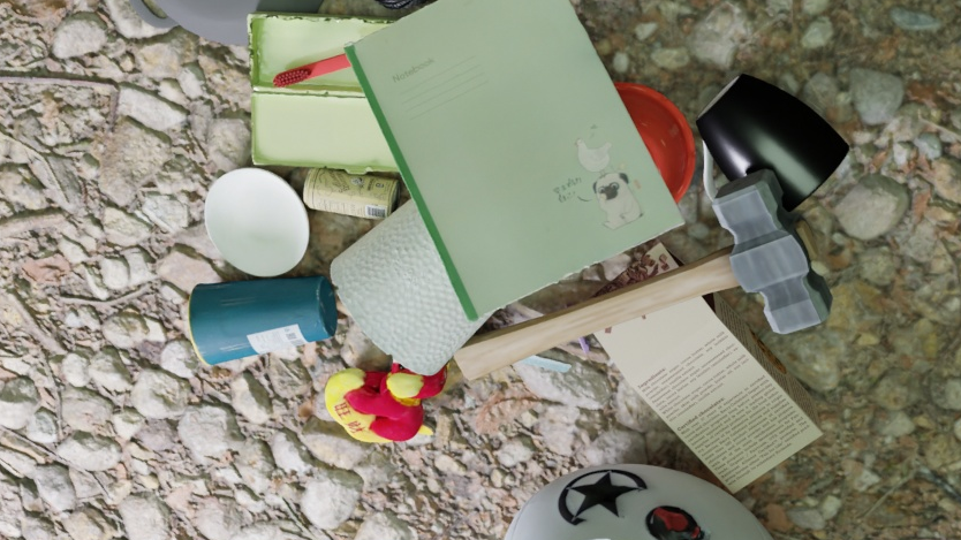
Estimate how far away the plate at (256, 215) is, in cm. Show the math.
Edge pixels: (256, 168), (256, 276)
Real size parallel to the image plane: about 10.0 cm
Size in the image = 276 - 168 = 108 px
Focal length: about 1060 px
Depth = focal length * real size / size in the image = 1060 * 10.0 / 108 = 98.1 cm
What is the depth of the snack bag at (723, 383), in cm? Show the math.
Edge pixels: (615, 277), (786, 459)
Real size parallel to the image plane: about 21.6 cm
Size in the image = sqrt((786 - 615)^2 + (459 - 277)^2) = 250 px
Depth = focal length * real size / size in the image = 1060 * 21.6 / 250 = 91.6 cm
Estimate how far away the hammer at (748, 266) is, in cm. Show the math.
Edge pixels: (447, 385), (811, 239)
Real size parallel to the image plane: about 32.1 cm
Size in the image = sqrt((811 - 447)^2 + (385 - 239)^2) = 392 px
Depth = focal length * real size / size in the image = 1060 * 32.1 / 392 = 86.8 cm
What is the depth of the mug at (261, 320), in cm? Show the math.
Edge pixels: (188, 324), (337, 310)
Real size parallel to the image plane: about 13.8 cm
Size in the image = sqrt((337 - 188)^2 + (324 - 310)^2) = 150 px
Depth = focal length * real size / size in the image = 1060 * 13.8 / 150 = 97.5 cm
